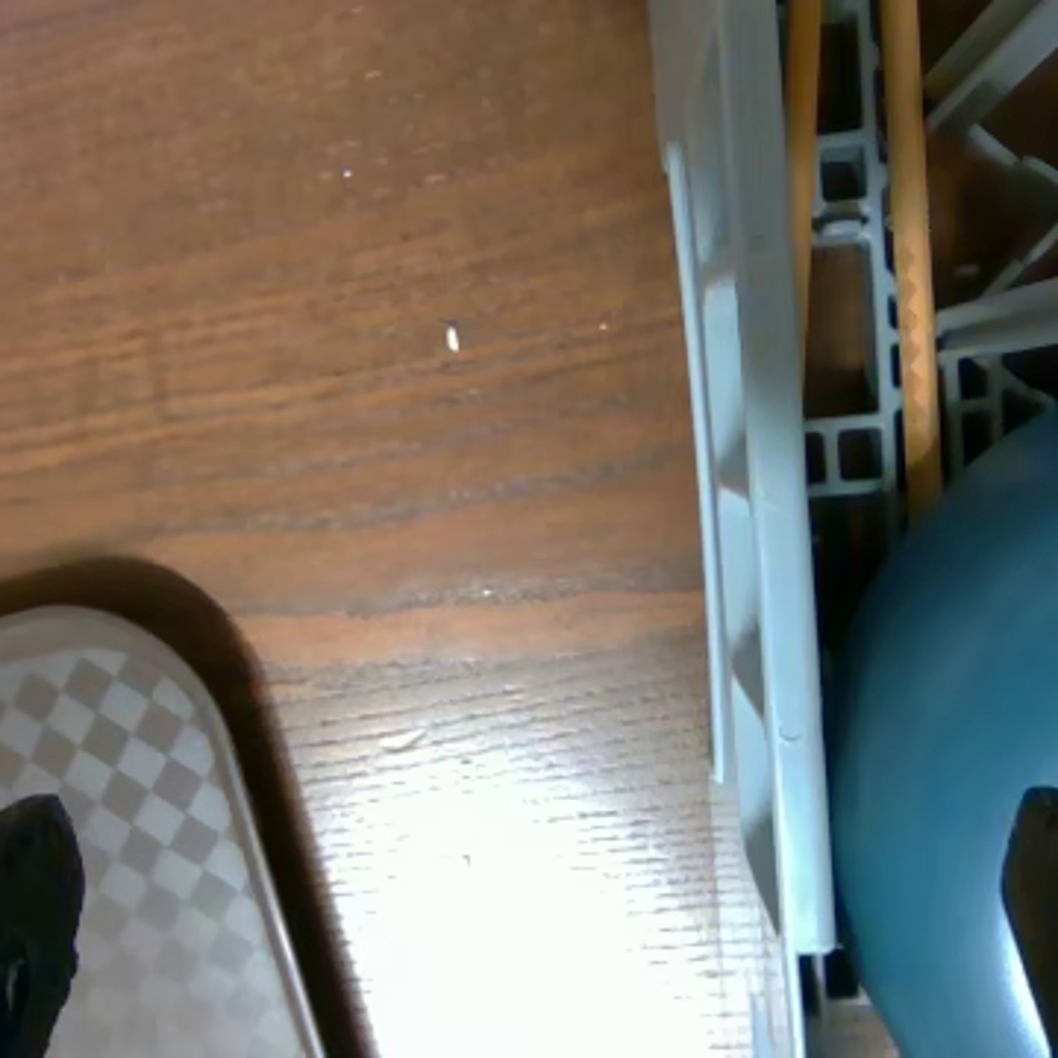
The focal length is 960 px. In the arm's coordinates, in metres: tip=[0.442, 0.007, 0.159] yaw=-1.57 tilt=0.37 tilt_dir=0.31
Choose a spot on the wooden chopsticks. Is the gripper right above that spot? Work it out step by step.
Wooden chopsticks: at (900, 204)
Where the gripper would land: (596, 606)
Error right in the picture ≈ 0.069 m
Error up in the picture ≈ 0.099 m
Picture right, in the arm's axes = (cos(yaw), sin(yaw)) = (cos(-1.57), sin(-1.57)) = (0.001, -1.000)
Picture up, in the arm's axes = (-sin(yaw), cos(yaw)) = (1.000, 0.001)
Move = error right × picture right + error up × picture up = 0.069 × (0.001, -1.000) + 0.099 × (1.000, 0.001) = (0.099, -0.069) m
Goal = tip + move = (0.442, 0.007) + (0.099, -0.069) = (0.541, -0.062) m
Length of the move = √(0.099² + (-0.069)²) = 0.121 m
Lined up (within 0.02 m)? 0.121 ≥ 0.02, so no
